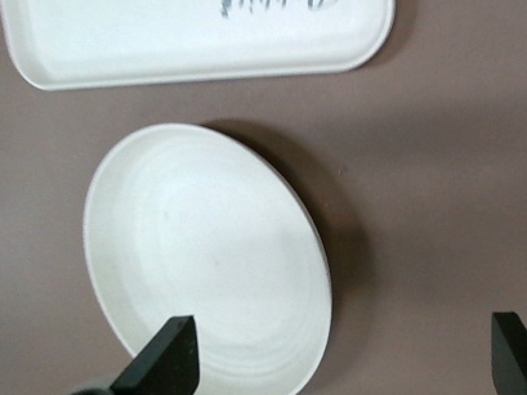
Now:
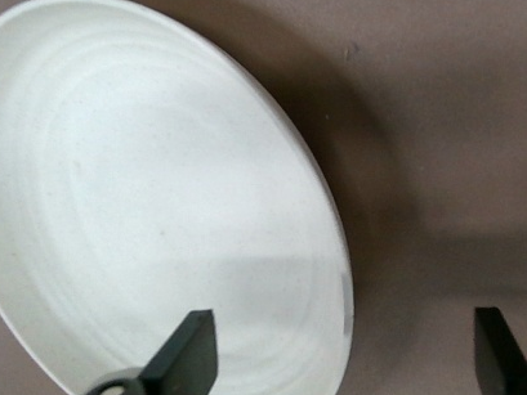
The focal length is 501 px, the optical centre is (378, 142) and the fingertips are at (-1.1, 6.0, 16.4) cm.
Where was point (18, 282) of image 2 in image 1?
[114, 286]
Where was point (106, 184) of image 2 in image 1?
[182, 228]
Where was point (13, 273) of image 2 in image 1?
[112, 280]
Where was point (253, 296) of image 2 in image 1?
[269, 307]
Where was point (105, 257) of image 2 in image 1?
[173, 275]
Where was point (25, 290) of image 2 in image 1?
[118, 292]
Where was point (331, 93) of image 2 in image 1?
[329, 190]
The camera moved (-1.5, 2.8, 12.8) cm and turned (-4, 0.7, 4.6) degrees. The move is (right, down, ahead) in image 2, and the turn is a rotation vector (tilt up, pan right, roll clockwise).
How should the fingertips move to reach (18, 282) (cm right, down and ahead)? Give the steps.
In image 1: (114, 286)
Lens distortion: small
Corrected for the turn = (114, 286) rotated by (4, -0.7, -4.6) degrees = (122, 270)
Parallax in x = 122 - 18 = 104 px
Pixels from centre = 122 - 378 = -256 px
Depth = (focal length · move right - pixels from centre · move ahead) / parallax = (501 · (-1.5) - (-256) · 12.8) / 104 = (-751.5 - (-3276.8)) / 104 = 2525.3 / 104 = 24.3 cm
Right of the camera ≈ -17.7 cm
Down from the camera ≈ 6.9 cm
Offset = (right, down, depth) - fingertips = (-17.7, 6.9, 24.3) - (-1.1, 6.0, 16.4) = (-16.6, 0.9, 7.9) cm
Between the fingers? no
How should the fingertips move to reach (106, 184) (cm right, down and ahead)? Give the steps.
In image 1: (182, 228)
Lens distortion: small
Corrected for the turn = (182, 228) rotated by (4, -0.7, -4.6) degrees = (183, 208)
Parallax in x = 183 - 106 = 77 px
Pixels from centre = 183 - 378 = -195 px
Depth = (focal length · move right - pixels from centre · move ahead) / parallax = (501 · (-1.5) - (-195) · 12.8) / 77 = (-751.5 - (-2496)) / 77 = 1744.5 / 77 = 22.7 cm
Right of the camera ≈ -12.5 cm
Down from the camera ≈ 1.9 cm
Offset = (right, down, depth) - fingertips = (-12.5, 1.9, 22.7) - (-1.1, 6.0, 16.4) = (-11.4, -4.1, 6.3) cm
Between the fingers? no
